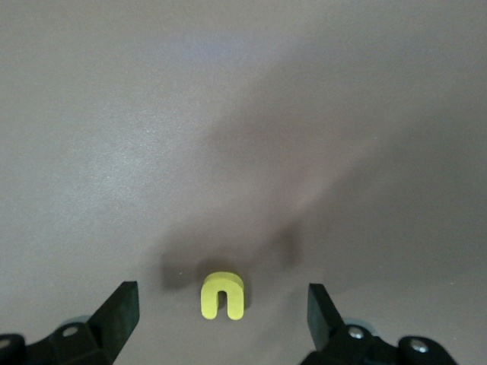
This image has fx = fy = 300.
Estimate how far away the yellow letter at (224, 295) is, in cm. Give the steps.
Actual size: about 2.3 cm
Endpoints: (201, 295), (243, 295)
Size in pixels = 243 - 201 = 42 px
Distance = focal length * actual size / size in pixels = 300 * 2.3 / 42 = 16.4 cm
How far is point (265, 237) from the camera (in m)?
0.160
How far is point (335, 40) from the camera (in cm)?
14.1
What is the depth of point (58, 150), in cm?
15.7
